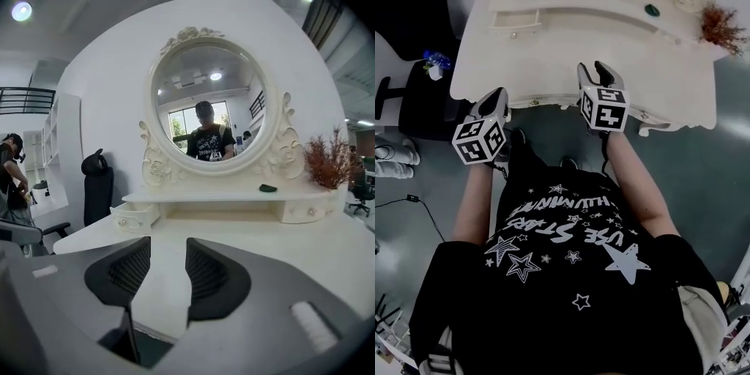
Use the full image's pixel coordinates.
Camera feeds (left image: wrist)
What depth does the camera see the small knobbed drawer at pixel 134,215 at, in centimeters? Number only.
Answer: 29.6
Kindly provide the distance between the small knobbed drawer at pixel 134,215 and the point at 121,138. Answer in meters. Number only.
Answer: 0.551
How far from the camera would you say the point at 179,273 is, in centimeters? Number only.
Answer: 17.8
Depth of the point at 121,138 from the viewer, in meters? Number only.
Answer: 0.587
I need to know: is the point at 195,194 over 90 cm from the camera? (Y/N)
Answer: N
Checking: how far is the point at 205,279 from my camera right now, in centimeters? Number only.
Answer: 7.5
